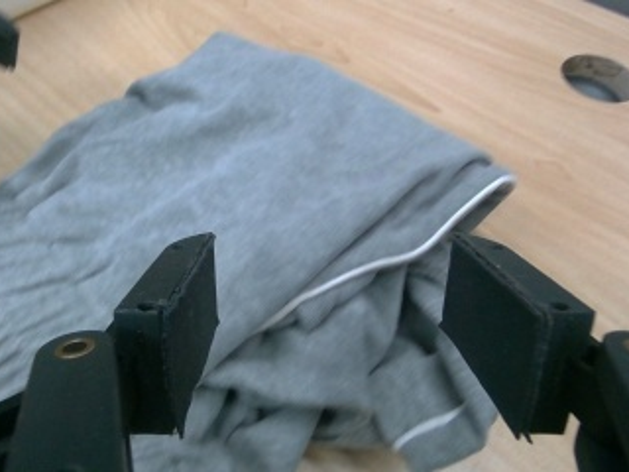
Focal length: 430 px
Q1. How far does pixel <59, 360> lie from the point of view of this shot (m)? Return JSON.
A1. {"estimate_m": 0.058}

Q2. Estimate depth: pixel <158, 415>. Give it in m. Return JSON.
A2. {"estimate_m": 0.066}

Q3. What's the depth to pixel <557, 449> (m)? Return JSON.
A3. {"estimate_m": 0.171}

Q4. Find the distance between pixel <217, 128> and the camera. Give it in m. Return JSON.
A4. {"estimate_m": 0.206}

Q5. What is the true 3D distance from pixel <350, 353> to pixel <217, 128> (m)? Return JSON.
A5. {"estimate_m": 0.128}

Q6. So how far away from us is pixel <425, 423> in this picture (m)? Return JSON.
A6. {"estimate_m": 0.152}

